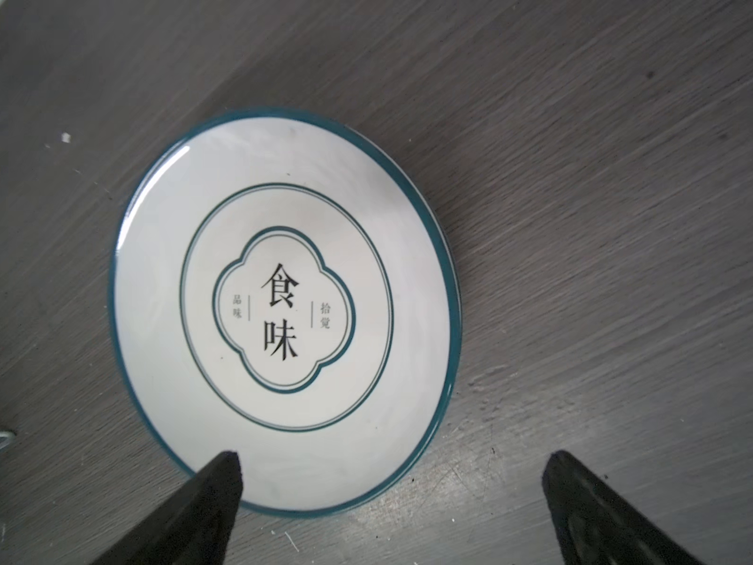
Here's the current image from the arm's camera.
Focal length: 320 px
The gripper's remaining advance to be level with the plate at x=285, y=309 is 9.6 centimeters.
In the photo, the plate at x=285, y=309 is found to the left of the gripper.
